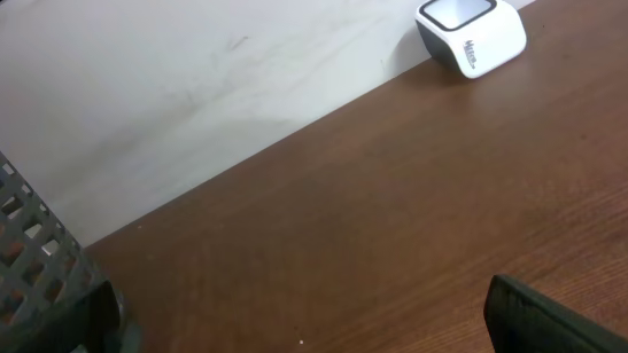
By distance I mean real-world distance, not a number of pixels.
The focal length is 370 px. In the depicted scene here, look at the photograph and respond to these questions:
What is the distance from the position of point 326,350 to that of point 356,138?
297 millimetres

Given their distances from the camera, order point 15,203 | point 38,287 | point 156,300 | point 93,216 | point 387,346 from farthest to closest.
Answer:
point 93,216, point 156,300, point 15,203, point 38,287, point 387,346

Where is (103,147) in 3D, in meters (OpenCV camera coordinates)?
(-0.356, -0.050, 0.617)

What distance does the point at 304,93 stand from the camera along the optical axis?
0.61m

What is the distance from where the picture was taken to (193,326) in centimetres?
37.4

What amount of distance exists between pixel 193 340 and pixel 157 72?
1.321ft

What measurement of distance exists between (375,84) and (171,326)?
1.504ft

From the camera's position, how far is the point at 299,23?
55.5 cm

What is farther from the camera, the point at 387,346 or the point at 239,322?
the point at 239,322

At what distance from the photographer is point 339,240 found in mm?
369

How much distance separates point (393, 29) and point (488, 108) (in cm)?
23.2

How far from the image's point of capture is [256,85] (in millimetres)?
594

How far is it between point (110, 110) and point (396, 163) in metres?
0.46

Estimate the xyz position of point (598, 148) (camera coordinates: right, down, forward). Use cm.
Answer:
(22.9, -2.3, 30.2)

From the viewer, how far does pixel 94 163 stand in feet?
2.06

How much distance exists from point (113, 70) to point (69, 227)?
324mm

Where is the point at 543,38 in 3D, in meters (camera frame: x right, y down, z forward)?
(0.292, -0.176, 0.472)

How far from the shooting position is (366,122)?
0.53m

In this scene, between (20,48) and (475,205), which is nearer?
(475,205)

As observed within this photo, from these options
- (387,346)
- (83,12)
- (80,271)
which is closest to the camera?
(387,346)

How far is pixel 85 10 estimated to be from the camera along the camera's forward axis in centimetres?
51.8

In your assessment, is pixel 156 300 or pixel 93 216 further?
pixel 93 216

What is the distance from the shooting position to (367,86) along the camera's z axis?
2.021ft
